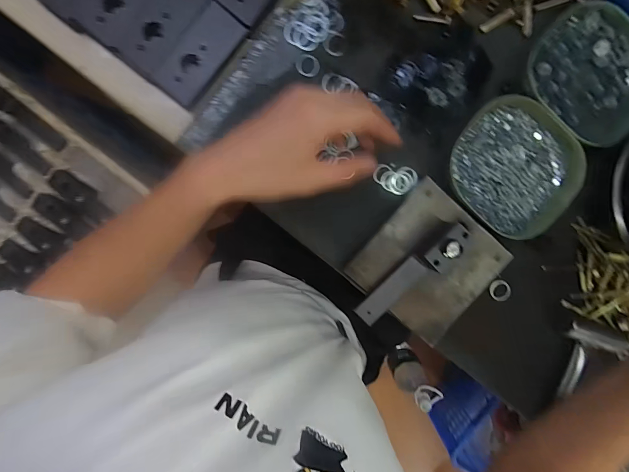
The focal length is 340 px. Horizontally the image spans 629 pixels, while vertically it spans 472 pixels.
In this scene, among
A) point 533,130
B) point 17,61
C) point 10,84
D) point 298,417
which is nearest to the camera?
point 298,417

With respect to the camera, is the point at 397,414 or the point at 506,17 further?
the point at 397,414

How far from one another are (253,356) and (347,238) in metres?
0.174

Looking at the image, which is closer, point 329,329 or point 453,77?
point 453,77

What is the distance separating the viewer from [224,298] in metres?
0.437

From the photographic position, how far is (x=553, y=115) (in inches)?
15.59

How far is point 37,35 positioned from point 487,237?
0.560 m

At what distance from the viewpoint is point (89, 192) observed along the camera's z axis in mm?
556

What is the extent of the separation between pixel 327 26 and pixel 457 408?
1061mm

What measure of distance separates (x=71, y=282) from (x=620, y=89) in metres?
0.639

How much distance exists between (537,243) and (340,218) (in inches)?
10.09

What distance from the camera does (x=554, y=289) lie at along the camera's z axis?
44.7 cm

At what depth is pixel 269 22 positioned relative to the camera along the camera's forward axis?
387 millimetres

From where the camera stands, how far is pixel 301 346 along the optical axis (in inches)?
15.04

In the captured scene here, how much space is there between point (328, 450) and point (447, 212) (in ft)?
0.932

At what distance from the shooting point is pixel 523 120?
1.340ft

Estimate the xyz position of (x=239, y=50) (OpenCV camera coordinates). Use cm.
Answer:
(-8.6, -21.2, 39.0)

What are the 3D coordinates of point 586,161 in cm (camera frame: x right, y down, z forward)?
(30.8, -8.4, 38.7)

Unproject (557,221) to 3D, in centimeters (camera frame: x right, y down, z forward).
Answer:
(29.1, -1.8, 40.9)

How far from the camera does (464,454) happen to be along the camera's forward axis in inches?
39.88

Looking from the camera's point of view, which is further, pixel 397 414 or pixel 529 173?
pixel 397 414

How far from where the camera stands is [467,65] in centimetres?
39.7

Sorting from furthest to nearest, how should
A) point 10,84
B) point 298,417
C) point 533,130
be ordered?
1. point 10,84
2. point 533,130
3. point 298,417
